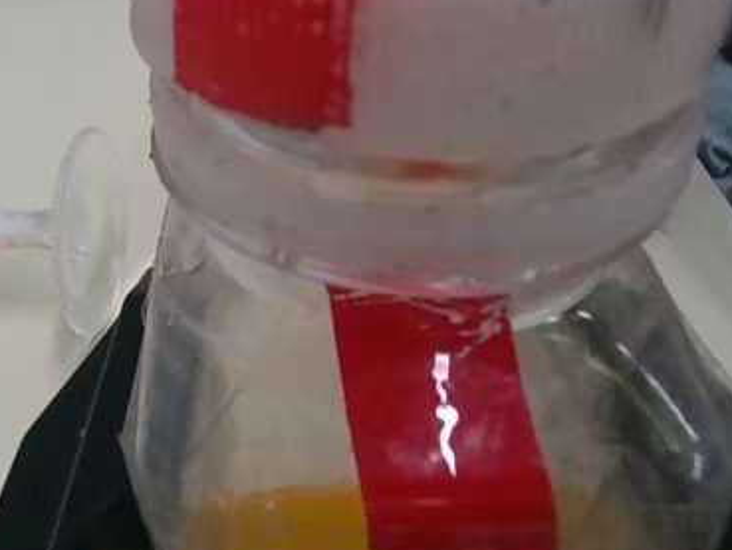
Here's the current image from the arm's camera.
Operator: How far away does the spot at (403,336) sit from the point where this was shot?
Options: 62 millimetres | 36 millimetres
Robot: 62 millimetres
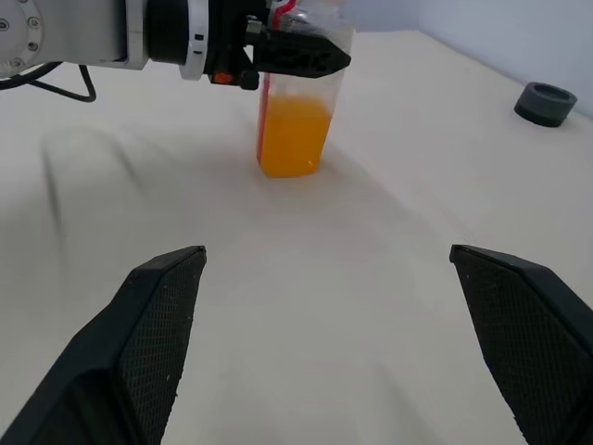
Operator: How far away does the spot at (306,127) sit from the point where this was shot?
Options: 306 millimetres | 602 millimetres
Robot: 306 millimetres
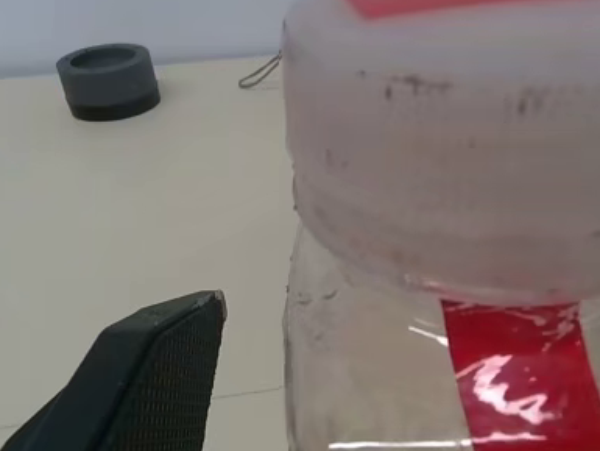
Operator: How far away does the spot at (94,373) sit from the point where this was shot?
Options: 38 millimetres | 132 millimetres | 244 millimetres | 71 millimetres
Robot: 71 millimetres
